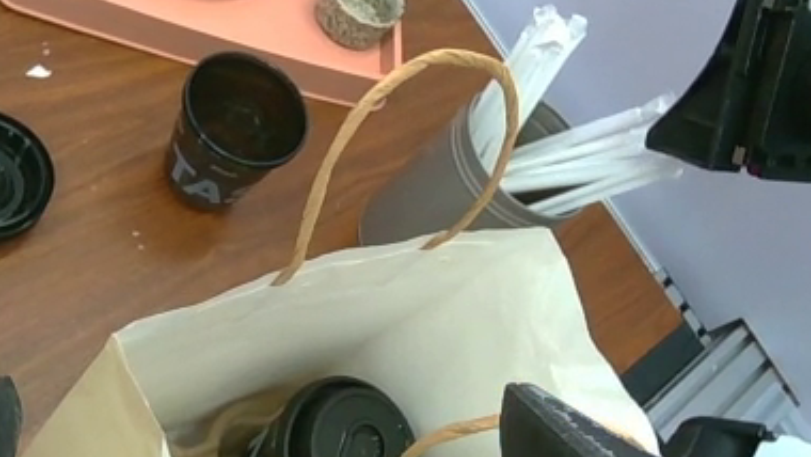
From the end effector fingertips to the paper bag located at [442, 319] it is 0.297 metres.
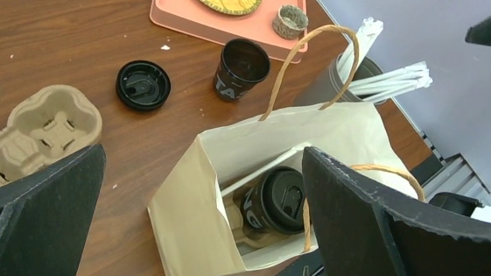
From the end effector fingertips to the paper bag located at [196, 247] it is 0.221 metres.
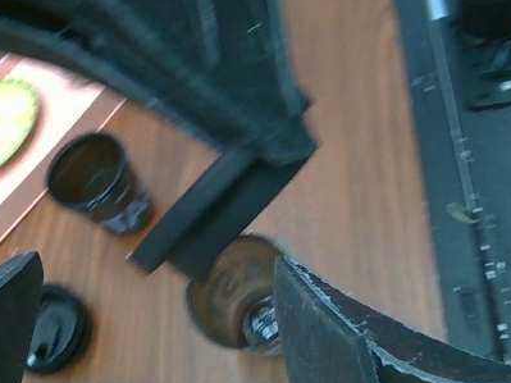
From the end effector fingertips to the round black plastic lid located at [60, 341] it is 0.377 metres.
